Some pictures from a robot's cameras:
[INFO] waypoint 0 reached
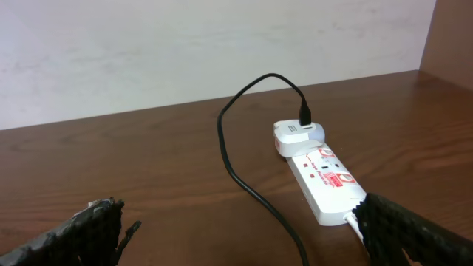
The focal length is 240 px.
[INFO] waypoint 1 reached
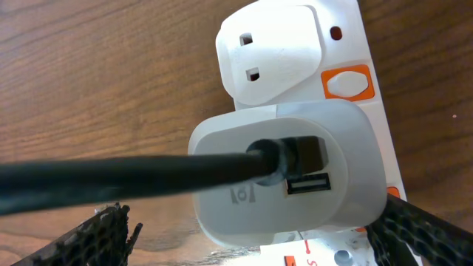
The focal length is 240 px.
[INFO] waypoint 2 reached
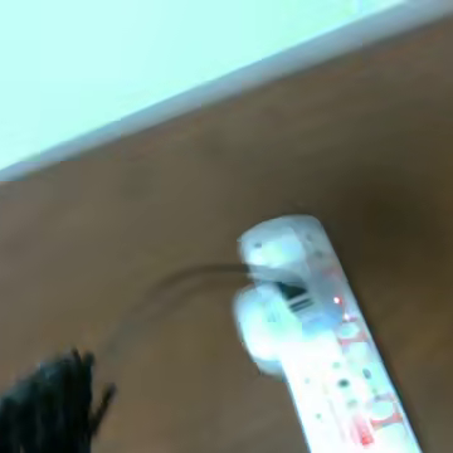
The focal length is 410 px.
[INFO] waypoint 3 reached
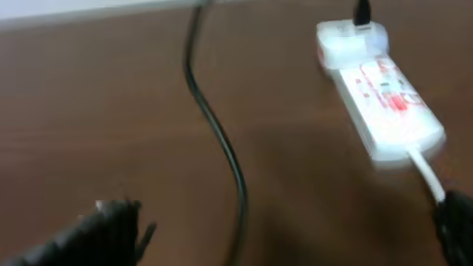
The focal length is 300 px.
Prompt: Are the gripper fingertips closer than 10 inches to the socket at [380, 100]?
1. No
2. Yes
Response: 2

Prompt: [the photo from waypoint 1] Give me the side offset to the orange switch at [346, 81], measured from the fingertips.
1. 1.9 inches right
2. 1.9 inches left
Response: 1

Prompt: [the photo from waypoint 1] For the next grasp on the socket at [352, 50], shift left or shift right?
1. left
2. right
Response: 2

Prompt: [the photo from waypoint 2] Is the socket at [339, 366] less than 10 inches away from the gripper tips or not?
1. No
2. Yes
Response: 2

